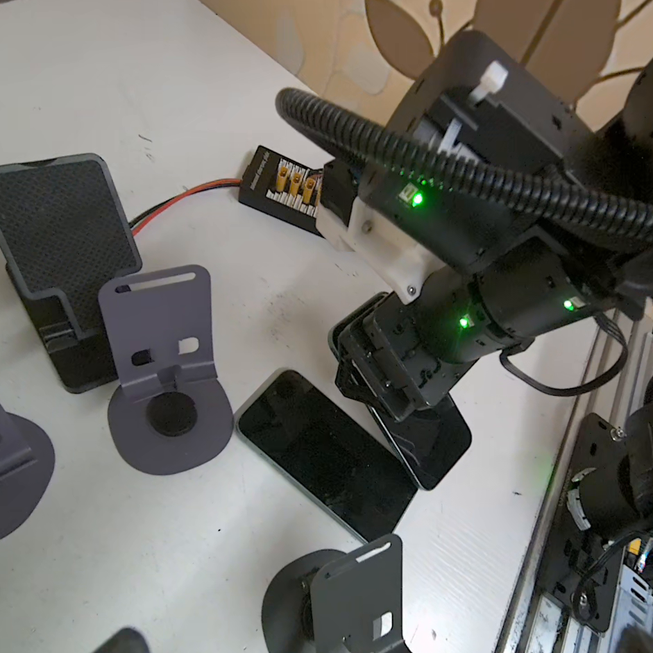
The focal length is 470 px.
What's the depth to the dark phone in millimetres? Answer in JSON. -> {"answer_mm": 374}
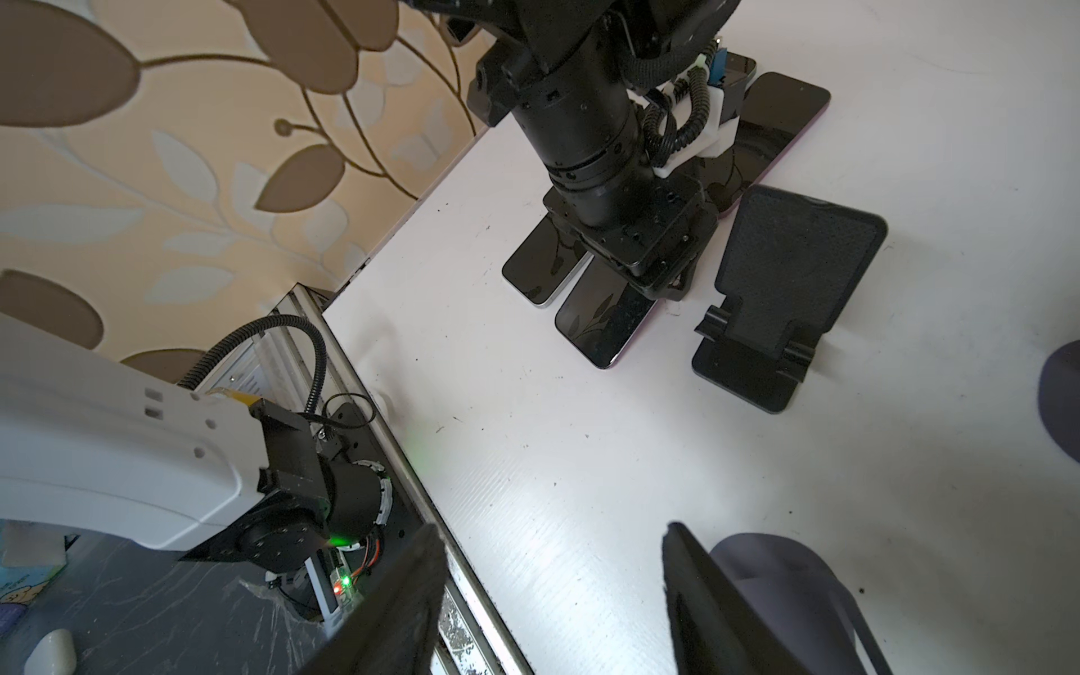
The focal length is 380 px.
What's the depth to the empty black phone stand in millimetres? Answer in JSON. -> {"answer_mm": 226}
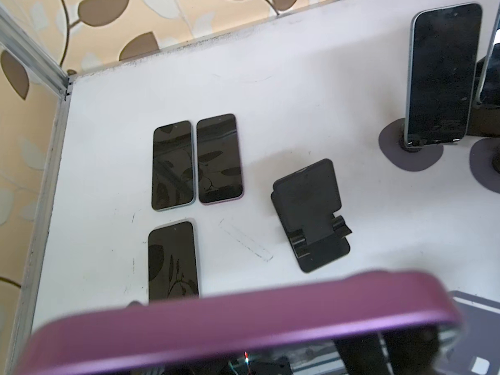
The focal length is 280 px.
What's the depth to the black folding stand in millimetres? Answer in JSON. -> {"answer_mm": 314}
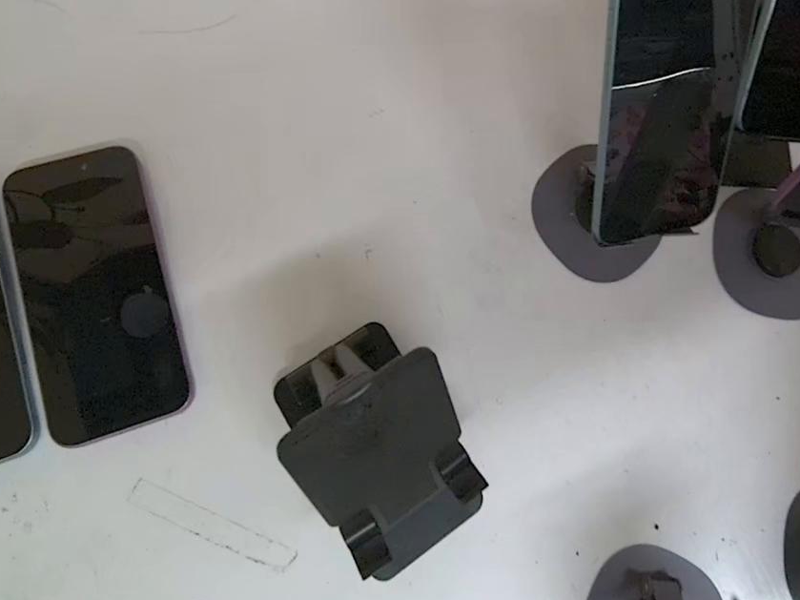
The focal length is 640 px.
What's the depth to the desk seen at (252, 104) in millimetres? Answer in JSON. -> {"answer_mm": 392}
